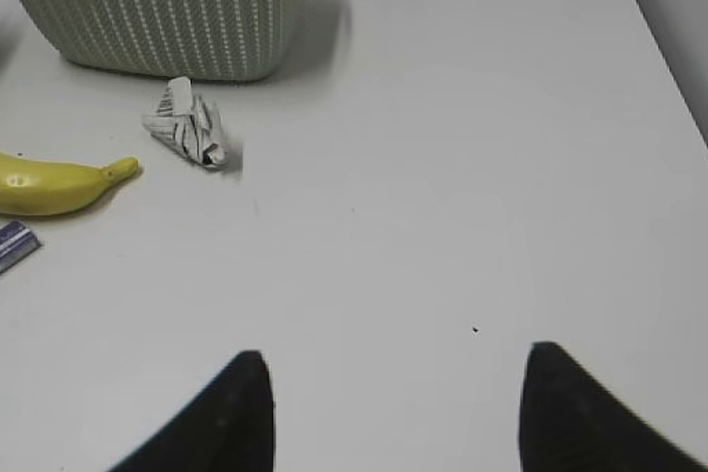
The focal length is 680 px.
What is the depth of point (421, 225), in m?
0.427
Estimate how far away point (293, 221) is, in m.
0.426
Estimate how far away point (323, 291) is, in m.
0.393
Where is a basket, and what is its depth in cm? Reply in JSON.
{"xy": [158, 15], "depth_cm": 45.2}
